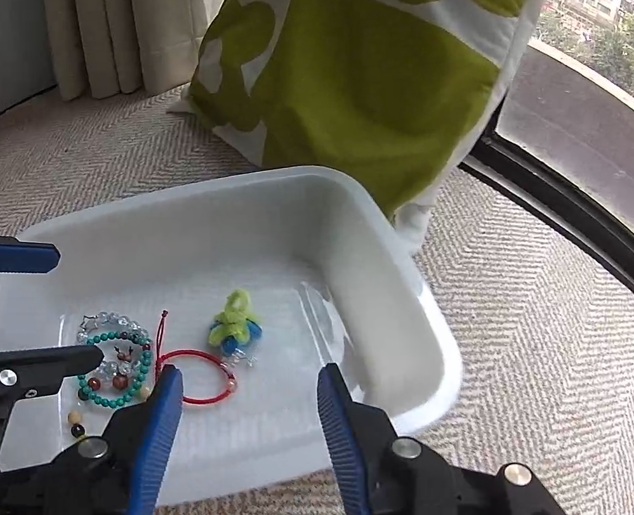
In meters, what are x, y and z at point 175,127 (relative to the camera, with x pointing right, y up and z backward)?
(-0.177, 0.171, -0.459)

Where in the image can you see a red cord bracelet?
(207, 377)

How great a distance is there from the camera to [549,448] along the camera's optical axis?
23.8 centimetres

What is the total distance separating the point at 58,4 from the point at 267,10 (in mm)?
346

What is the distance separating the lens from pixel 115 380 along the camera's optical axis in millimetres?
230

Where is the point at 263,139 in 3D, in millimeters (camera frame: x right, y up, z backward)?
(-52, 122, -386)

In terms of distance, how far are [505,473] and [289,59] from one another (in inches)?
13.14

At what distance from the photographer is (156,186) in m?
0.378

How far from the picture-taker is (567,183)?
16.60 inches

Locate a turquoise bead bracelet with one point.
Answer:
[143, 372]

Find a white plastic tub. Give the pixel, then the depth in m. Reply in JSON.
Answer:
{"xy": [416, 304], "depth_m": 0.229}

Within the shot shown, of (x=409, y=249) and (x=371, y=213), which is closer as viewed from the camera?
(x=371, y=213)

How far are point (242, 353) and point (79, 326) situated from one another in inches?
5.23

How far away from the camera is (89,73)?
48.3 centimetres

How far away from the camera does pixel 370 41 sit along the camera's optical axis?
287mm

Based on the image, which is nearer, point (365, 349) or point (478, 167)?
point (365, 349)

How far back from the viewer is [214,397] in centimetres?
23.9

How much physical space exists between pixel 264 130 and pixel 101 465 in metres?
0.360

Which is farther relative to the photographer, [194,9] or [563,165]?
[194,9]

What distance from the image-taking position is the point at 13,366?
0.106 metres
